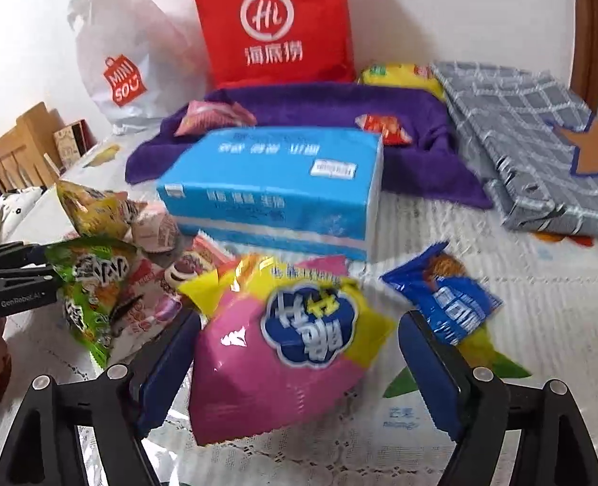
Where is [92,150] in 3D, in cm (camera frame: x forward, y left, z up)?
(45.9, 41.4, 18.2)

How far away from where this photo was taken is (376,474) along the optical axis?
0.327ft

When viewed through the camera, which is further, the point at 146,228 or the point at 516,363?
the point at 146,228

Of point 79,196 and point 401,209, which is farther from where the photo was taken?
point 401,209

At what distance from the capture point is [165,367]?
2.95 inches

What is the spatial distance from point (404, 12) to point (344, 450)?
0.577 metres

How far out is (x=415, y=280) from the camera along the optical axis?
161mm

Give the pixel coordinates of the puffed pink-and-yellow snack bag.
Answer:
(290, 349)

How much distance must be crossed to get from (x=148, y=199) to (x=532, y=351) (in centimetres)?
36.3

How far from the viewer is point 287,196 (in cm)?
16.8

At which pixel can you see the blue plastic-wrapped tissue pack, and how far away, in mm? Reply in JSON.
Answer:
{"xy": [275, 187], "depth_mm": 170}

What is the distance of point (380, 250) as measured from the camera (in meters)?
0.199

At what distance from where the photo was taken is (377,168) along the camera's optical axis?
17.5 centimetres

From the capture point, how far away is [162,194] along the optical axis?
0.203m

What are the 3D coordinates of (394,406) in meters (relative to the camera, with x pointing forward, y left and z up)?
(0.122, -0.047, -0.080)

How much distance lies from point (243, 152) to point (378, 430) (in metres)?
0.191

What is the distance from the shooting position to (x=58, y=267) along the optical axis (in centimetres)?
12.9

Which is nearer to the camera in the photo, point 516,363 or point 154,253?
point 516,363

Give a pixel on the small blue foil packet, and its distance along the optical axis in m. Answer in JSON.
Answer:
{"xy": [449, 294], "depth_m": 0.148}

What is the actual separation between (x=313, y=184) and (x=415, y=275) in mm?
81
